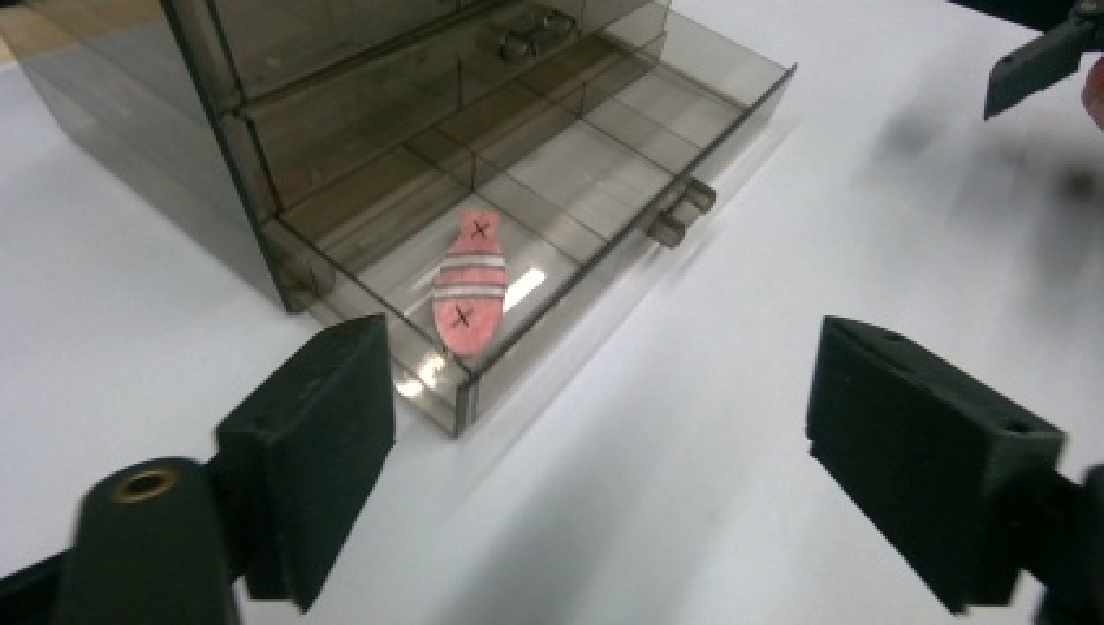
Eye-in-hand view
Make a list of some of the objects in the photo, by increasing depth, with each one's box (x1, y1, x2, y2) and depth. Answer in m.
1. transparent gray drawer box: [5, 0, 792, 435]; 0.159 m
2. pink striped fish toy: [432, 211, 508, 357]; 0.187 m

